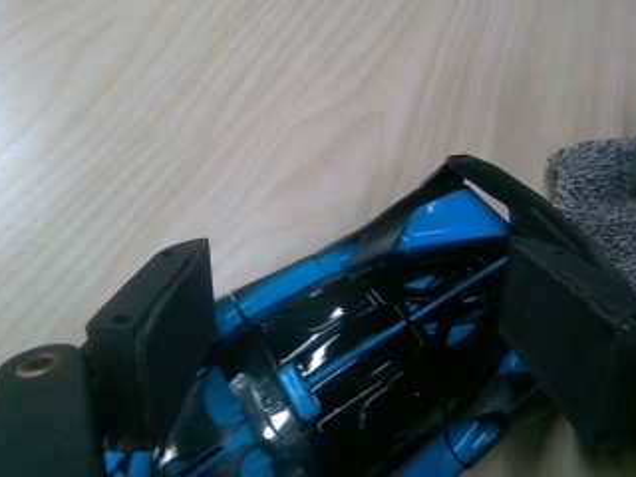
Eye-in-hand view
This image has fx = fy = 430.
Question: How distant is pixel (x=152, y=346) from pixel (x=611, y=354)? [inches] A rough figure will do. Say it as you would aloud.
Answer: Three inches.

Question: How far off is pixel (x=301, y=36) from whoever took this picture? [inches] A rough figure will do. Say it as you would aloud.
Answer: Eight inches.

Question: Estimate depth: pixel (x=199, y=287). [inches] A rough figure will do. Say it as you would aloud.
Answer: Three inches.

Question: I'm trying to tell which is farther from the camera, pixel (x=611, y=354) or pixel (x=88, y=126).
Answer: Pixel (x=88, y=126).

